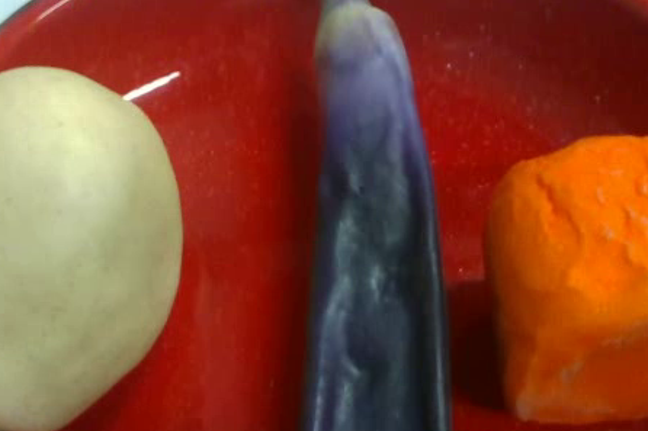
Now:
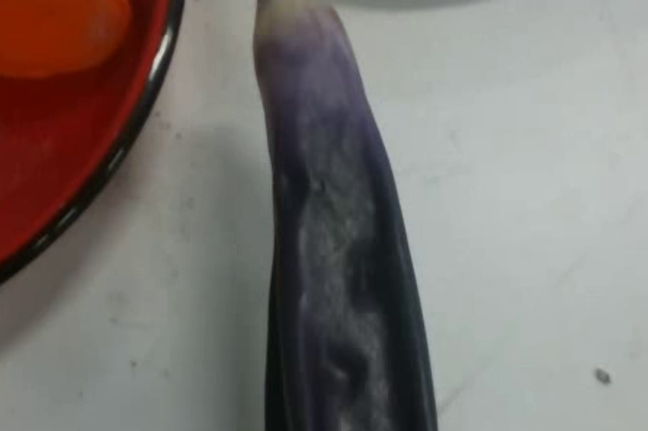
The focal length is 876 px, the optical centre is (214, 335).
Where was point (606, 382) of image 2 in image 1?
out of view
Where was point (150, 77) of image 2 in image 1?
out of view
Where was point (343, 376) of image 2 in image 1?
moved
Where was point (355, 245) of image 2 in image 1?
moved
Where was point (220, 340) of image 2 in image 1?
out of view
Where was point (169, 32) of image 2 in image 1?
out of view
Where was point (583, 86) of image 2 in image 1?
out of view
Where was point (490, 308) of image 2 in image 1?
out of view
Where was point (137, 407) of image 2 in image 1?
out of view
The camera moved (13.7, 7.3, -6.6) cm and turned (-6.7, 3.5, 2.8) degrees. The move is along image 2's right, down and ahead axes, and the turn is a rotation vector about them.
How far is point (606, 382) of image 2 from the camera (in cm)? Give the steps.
Same point in image 1: out of view, so can't triangulate
Depth by eye ≈ 25.0 cm
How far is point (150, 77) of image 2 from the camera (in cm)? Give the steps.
Same point in image 1: out of view, so can't triangulate
Depth by eye ≈ 25.7 cm
